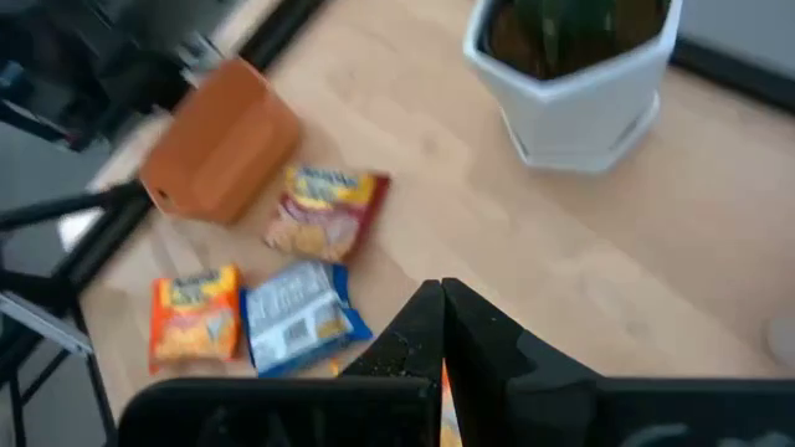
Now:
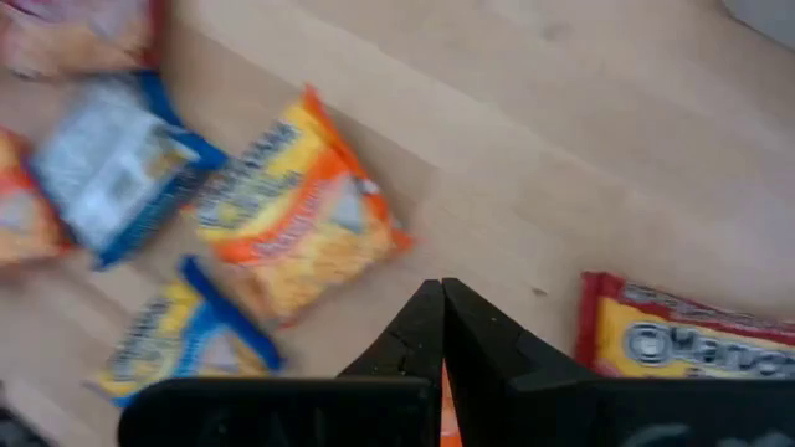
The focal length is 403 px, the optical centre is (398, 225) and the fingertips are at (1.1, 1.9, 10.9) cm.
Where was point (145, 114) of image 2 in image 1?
[331, 291]
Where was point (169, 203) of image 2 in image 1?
[322, 355]
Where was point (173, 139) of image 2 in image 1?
[342, 312]
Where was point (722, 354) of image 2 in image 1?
out of view
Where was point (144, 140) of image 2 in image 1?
[326, 309]
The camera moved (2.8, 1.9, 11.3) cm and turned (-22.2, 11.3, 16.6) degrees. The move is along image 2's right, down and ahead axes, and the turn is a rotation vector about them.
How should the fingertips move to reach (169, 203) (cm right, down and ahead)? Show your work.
Match in image 1: (322, 355)
Lens distortion: small
With the camera's turn undone = (322, 355) rotated by (22.2, -11.3, -16.6) degrees = (261, 226)
Parallax in x = 261 − 169 = 92 px
Pixels from centre = 261 − 398 = -137 px
Depth = (focal length × move right − pixels from centre × move ahead) ÷ parallax = (403 × 2.8 − (-137) × 11.3) ÷ 92 = (1128.4 − (-1548.1)) ÷ 92 = 2676.5 ÷ 92 = 29.1 cm
Right of the camera ≈ -16.7 cm
Down from the camera ≈ -1.7 cm
From the fingertips = (right, down, depth) − fingertips = (-16.7, -1.7, 29.1) − (1.1, 1.9, 10.9) = (-17.8, -3.6, 18.2) cm
If I closed now, would that point be between the fingertips? no
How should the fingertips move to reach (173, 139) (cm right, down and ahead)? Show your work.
Match in image 1: (342, 312)
Lens distortion: small
With the camera's turn undone = (342, 312) rotated by (22.2, -11.3, -16.6) degrees = (265, 181)
Parallax in x = 265 − 173 = 92 px
Pixels from centre = 265 − 398 = -133 px
Depth = (focal length × move right − pixels from centre × move ahead) ÷ parallax = (403 × 2.8 − (-133) × 11.3) ÷ 92 = (1128.4 − (-1502.9)) ÷ 92 = 2631.3 ÷ 92 = 28.6 cm
Right of the camera ≈ -16.2 cm
Down from the camera ≈ -6.2 cm
From the fingertips = (right, down, depth) − fingertips = (-16.2, -6.2, 28.6) − (1.1, 1.9, 10.9) = (-17.3, -8.1, 17.7) cm
If I closed now, would that point be between the fingertips? no
